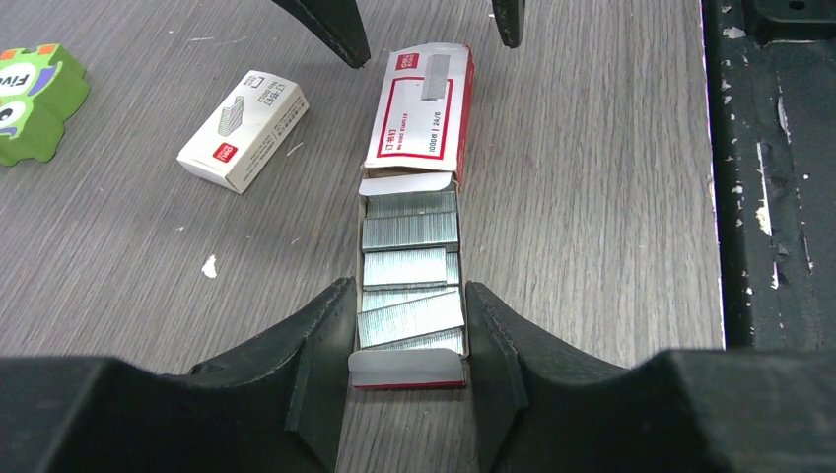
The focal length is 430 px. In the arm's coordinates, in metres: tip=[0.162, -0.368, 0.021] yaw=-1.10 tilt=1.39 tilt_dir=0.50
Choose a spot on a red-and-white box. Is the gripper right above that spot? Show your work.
Red-and-white box: at (413, 163)
Going straight down, the gripper lands at: (410, 290)
Gap right in the image: about 0.003 m
Gap up in the image: about 0.047 m
Image right, in the arm's axes = (cos(yaw), sin(yaw)) = (cos(-1.10), sin(-1.10)) = (0.454, -0.891)
Image up, in the arm's axes = (-sin(yaw), cos(yaw)) = (0.891, 0.454)
Move = gap right * image right + gap up * image up = 0.003 * (0.454, -0.891) + 0.047 * (0.891, 0.454) = (0.043, 0.019) m
Target = tip + move = (0.162, -0.368) + (0.043, 0.019) = (0.205, -0.349) m
Length of the move = sqrt(0.043^2 + 0.019^2) = 0.047 m
Lined up (within 0.02 m)? 0.047 >= 0.02, so no
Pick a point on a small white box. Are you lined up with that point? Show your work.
Small white box: at (225, 155)
Going straight down, the gripper lands at: (410, 290)
Gap right in the image: about -0.079 m
Gap up in the image: about 0.061 m
Image right, in the arm's axes = (cos(yaw), sin(yaw)) = (cos(-1.10), sin(-1.10)) = (0.454, -0.891)
Image up, in the arm's axes = (-sin(yaw), cos(yaw)) = (0.891, 0.454)
Move = gap right * image right + gap up * image up = -0.079 * (0.454, -0.891) + 0.061 * (0.891, 0.454) = (0.018, 0.098) m
Target = tip + move = (0.162, -0.368) + (0.018, 0.098) = (0.180, -0.270) m
Length of the move = sqrt(0.018^2 + 0.098^2) = 0.100 m
Lined up (within 0.02 m)? 0.100 >= 0.02, so no
